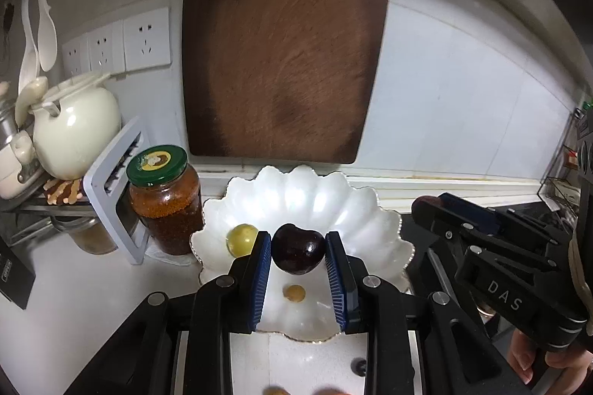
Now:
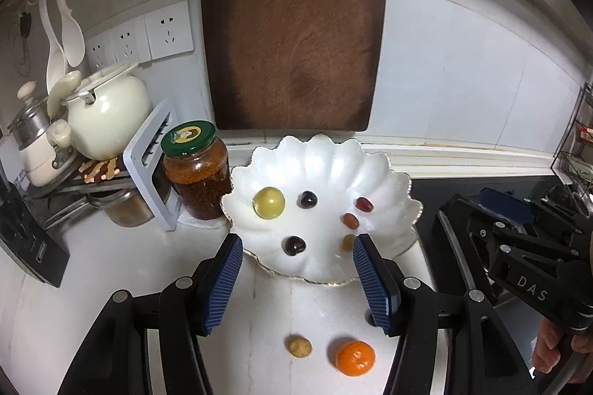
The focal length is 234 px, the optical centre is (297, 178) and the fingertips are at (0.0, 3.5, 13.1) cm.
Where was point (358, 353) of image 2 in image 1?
out of view
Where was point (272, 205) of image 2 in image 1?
[247, 245]
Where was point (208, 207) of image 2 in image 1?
[177, 243]
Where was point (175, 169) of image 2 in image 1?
[141, 200]
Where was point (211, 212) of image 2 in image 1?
[180, 248]
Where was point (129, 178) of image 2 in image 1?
[90, 206]
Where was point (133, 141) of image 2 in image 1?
[96, 164]
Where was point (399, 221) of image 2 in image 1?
[388, 264]
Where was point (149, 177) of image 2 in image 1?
[112, 206]
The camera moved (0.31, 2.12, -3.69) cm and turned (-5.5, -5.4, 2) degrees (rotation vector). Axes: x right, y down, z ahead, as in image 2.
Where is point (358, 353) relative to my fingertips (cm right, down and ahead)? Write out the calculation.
Match in image 1: out of view, so can't triangulate
Depth by eye ≈ 19.2 cm
Right of the camera ≈ 6.6 cm
Down from the camera ≈ 18.8 cm
Offset = (right, down, depth) - fingertips = (6.6, 18.8, 19.2) - (0.0, 3.5, 13.1) = (6.6, 15.3, 6.1) cm
Is that point where the fingertips would close? no
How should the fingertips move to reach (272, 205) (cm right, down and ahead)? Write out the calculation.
Match in image 1: (247, 245)
Lens distortion: too large to triangulate
Depth by eye ≈ 34.3 cm
Right of the camera = (x - centre x) · depth / focal length = (272 - 297) · 34.3 / 234 = -3.7 cm
Down from the camera = (y - centre y) · depth / focal length = (205 - 178) · 34.3 / 234 = 4.0 cm
Offset = (right, down, depth) - fingertips = (-3.7, 4.0, 34.3) - (0.0, 3.5, 13.1) = (-3.7, 0.5, 21.2) cm
Is that point where the fingertips would close? no
